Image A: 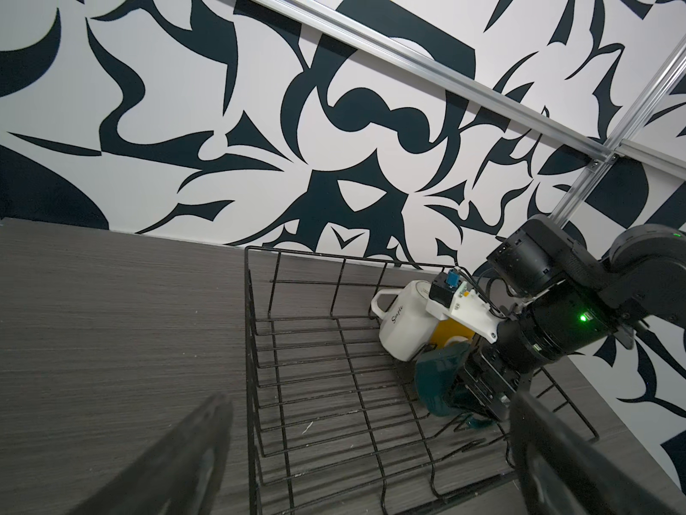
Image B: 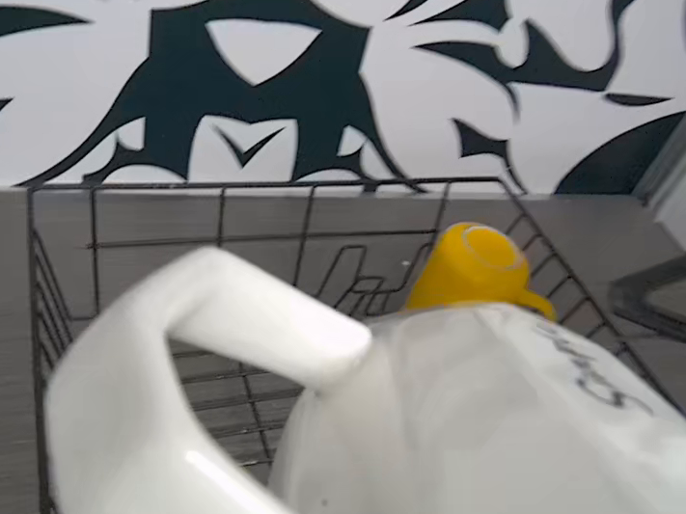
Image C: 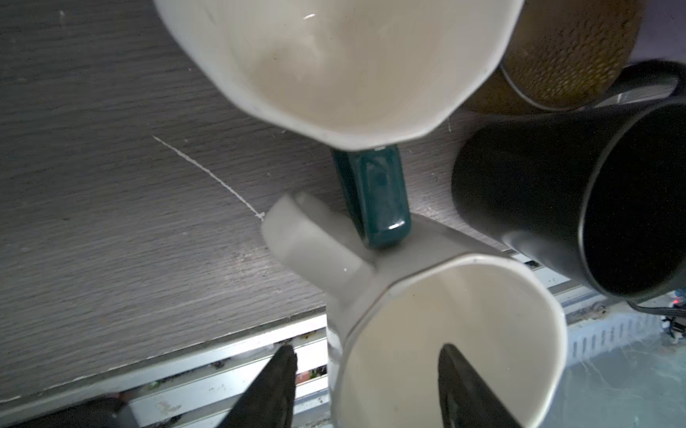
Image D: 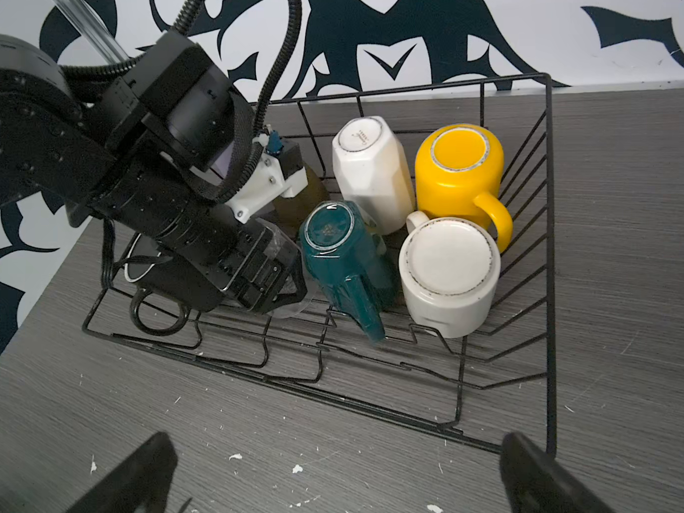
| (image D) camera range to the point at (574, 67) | 46.9 cm |
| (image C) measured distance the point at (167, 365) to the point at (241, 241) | 9.4 cm |
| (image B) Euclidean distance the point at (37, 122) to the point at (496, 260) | 46.9 cm |
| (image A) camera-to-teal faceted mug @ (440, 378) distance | 38.2 cm |
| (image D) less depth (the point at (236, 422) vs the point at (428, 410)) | the point at (428, 410) |
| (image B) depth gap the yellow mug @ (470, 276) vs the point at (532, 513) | 47.8 cm |
